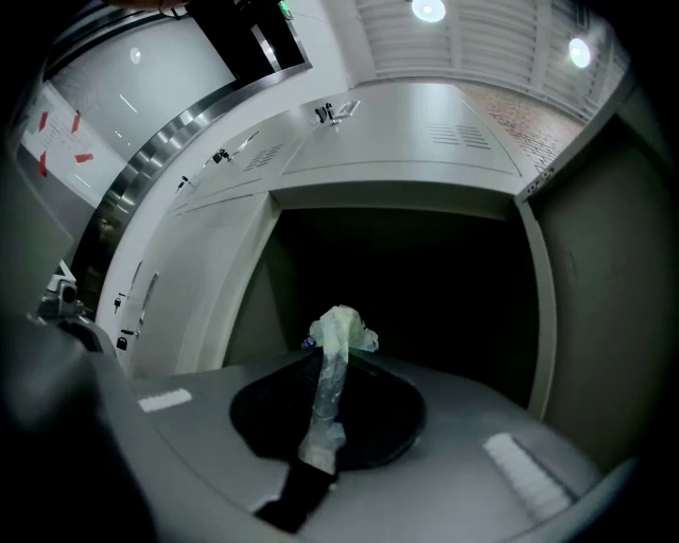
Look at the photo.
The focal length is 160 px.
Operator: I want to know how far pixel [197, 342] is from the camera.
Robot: 11.7 centimetres.
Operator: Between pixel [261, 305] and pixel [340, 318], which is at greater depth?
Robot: Pixel [261, 305].
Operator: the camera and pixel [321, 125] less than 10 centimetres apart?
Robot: Nope.
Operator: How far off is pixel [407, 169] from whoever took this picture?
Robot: 12.3 centimetres.
